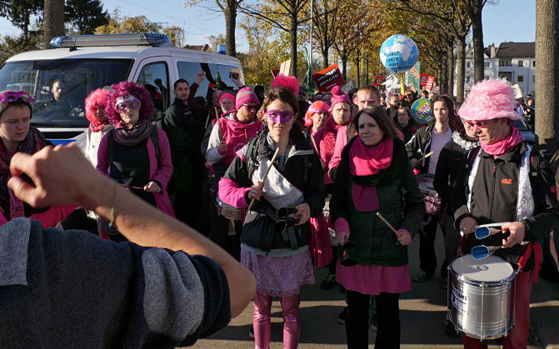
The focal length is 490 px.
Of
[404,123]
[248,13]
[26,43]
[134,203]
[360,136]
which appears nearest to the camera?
[134,203]

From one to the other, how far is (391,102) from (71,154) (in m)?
12.9

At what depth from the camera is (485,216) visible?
3.19 m

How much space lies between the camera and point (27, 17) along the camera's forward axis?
2043 inches

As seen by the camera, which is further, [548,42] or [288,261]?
[548,42]

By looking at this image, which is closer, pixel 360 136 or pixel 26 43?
pixel 360 136

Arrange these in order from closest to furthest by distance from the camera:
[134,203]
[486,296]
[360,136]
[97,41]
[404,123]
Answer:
[134,203] < [486,296] < [360,136] < [97,41] < [404,123]

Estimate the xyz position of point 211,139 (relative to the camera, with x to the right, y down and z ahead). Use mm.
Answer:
(-748, -384, 5426)

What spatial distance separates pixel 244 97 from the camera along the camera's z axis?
209 inches

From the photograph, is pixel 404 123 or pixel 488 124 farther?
pixel 404 123

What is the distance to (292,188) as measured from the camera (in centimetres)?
352

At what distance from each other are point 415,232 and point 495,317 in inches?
30.2

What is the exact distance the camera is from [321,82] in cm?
826

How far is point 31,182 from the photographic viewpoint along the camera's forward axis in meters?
0.95

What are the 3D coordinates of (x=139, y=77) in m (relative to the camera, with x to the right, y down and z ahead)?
(-1.79, -1.24, 6.35)

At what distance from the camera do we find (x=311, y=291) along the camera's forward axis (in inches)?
205

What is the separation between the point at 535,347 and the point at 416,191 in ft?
5.71

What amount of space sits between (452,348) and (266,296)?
161cm

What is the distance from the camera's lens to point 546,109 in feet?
20.9

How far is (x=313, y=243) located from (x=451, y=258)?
41.0 inches

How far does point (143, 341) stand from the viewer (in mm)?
1020

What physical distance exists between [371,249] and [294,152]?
87 cm

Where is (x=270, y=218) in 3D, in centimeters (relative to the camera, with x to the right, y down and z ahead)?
(-6, 32, 353)
